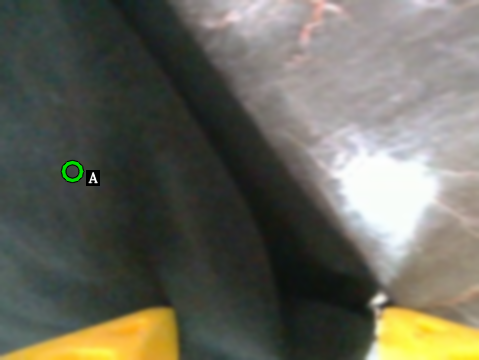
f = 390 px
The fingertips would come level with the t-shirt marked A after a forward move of 0.010m.
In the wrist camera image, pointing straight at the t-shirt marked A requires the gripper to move up.
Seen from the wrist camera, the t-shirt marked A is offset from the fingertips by 0.046m left.
